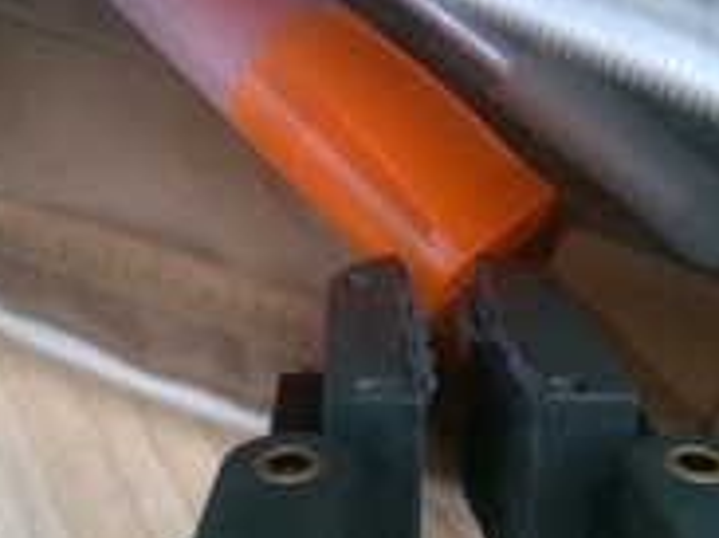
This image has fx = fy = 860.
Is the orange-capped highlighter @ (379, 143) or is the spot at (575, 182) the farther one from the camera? The spot at (575, 182).
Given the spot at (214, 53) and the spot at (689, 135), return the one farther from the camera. The spot at (689, 135).
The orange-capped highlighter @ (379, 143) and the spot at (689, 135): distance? Approximately 2.2 in.
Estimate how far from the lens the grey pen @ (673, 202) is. Approximately 4.4 in.
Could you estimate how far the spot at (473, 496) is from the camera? Approximately 3.6 in.
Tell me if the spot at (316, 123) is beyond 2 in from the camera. Yes.
